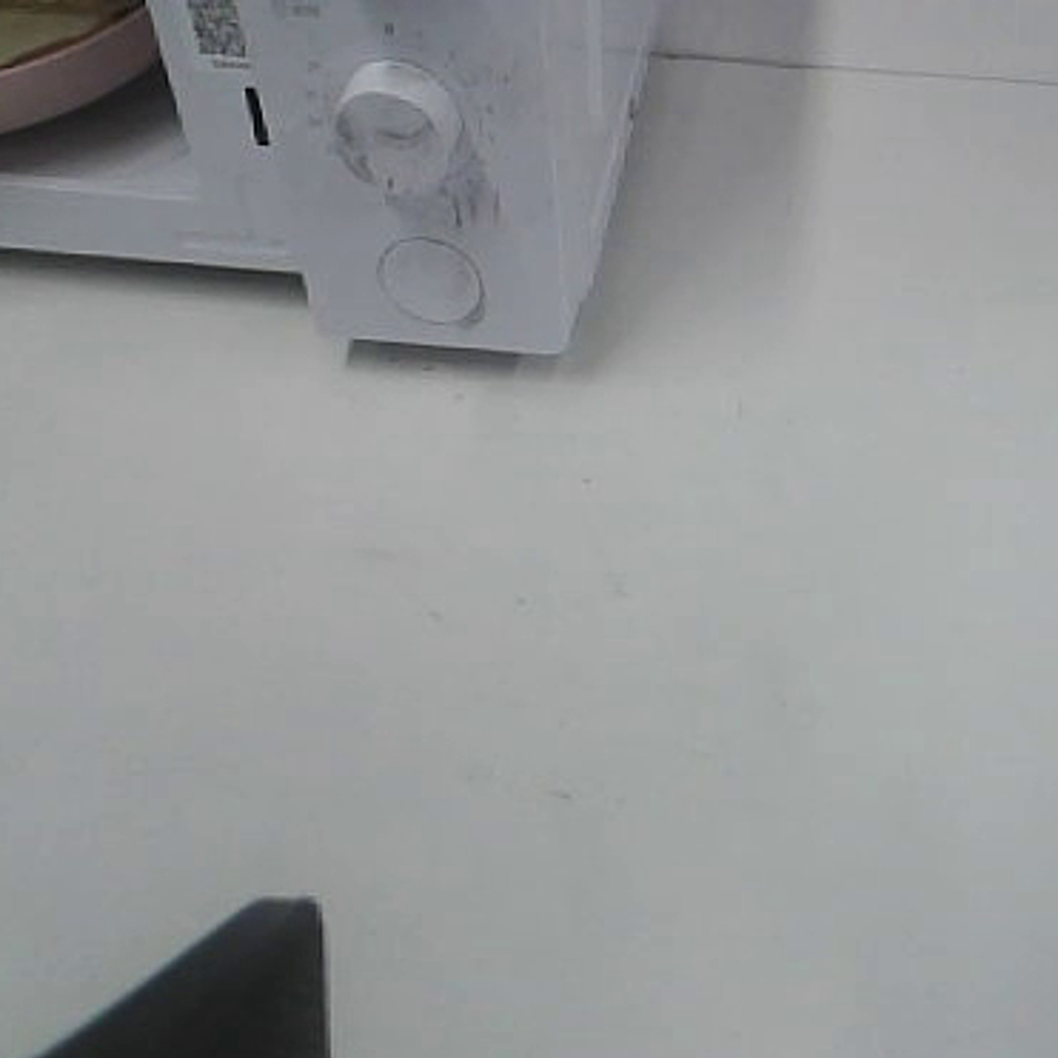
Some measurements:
Not the length, the width: how wide is the round button at (x=429, y=278)? Roughly is fine. Don't use digits.
four centimetres

Where along the depth axis is the round button at (x=429, y=278), counting from the camera? Roughly is fine. Don't use digits.
fifty centimetres

Of the white microwave and the pink plate, which sits deeper in the scene?
the pink plate

